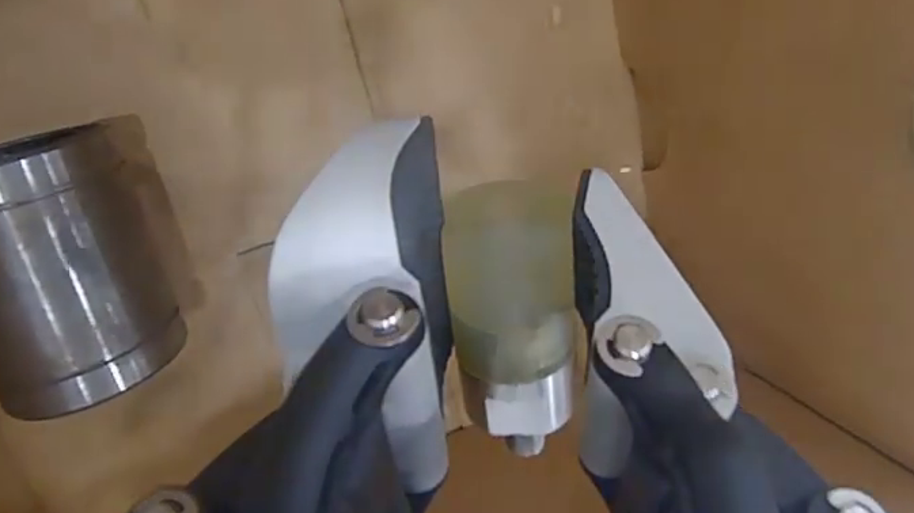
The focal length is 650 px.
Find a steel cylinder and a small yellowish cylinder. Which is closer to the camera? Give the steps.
Steel cylinder: pixel (40, 268), depth ≈ 16.0 cm
Small yellowish cylinder: pixel (507, 278), depth ≈ 11.0 cm
Depths: 11.0 < 16.0
Answer: small yellowish cylinder
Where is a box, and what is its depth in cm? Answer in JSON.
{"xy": [788, 88], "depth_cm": 21.1}
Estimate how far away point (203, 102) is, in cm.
21.6
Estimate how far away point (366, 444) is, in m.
0.08
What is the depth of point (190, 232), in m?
0.22
